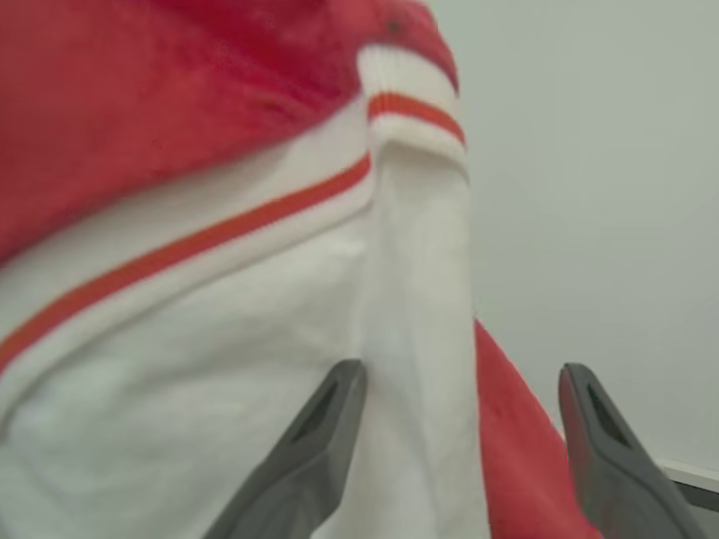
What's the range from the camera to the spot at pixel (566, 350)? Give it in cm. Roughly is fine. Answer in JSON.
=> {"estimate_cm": 62}
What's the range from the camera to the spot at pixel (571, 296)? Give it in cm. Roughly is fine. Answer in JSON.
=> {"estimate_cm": 59}
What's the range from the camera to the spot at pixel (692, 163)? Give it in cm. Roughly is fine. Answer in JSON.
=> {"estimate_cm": 43}
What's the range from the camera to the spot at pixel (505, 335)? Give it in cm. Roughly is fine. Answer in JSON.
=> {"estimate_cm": 69}
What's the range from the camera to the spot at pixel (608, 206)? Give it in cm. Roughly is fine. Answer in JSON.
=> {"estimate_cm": 51}
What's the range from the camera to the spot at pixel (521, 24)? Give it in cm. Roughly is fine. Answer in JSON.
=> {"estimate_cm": 51}
